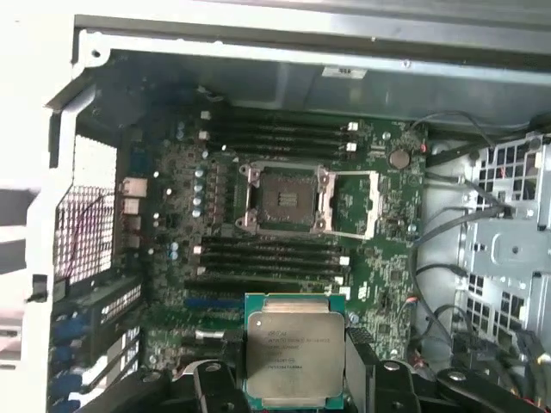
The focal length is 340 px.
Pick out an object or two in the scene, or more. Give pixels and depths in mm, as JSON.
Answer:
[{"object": "motherboard", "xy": [379, 275], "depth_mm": 364}, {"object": "socket", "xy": [284, 200], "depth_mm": 357}]

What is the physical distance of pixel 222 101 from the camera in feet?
1.134

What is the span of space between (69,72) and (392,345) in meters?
0.377

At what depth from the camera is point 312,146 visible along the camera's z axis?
14.02 inches

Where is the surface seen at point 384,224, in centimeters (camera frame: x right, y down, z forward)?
(11.6, 1.5, 36.2)

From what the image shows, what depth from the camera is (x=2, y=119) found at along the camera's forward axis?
0.366 meters

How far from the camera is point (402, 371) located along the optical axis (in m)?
0.102

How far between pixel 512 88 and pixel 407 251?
18.2 cm

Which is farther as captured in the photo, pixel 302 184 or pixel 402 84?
pixel 302 184

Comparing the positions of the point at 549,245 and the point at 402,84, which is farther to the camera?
the point at 549,245

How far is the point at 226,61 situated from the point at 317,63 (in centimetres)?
7.5

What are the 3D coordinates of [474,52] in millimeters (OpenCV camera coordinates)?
(124, -98, 209)

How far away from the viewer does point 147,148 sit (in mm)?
355

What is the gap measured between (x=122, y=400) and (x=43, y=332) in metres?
0.158

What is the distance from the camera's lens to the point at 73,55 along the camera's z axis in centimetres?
20.4

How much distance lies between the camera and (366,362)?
0.112 meters

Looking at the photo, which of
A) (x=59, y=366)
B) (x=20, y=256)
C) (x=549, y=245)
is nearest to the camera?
(x=59, y=366)

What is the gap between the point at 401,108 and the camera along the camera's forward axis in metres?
0.319
